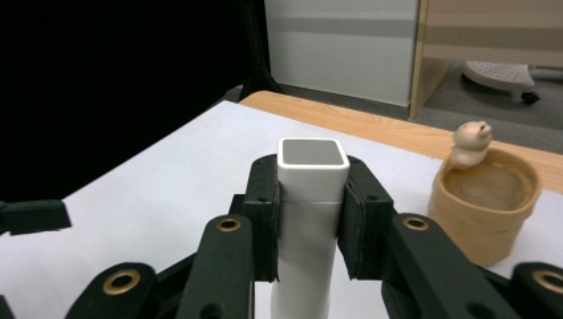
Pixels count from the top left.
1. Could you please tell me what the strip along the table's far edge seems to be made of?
It seems to be made of light-coloured wood.
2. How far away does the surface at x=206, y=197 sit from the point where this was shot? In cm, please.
Approx. 37.6 cm
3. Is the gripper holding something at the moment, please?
Yes, it is.
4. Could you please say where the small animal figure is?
On the rim of the tan cup
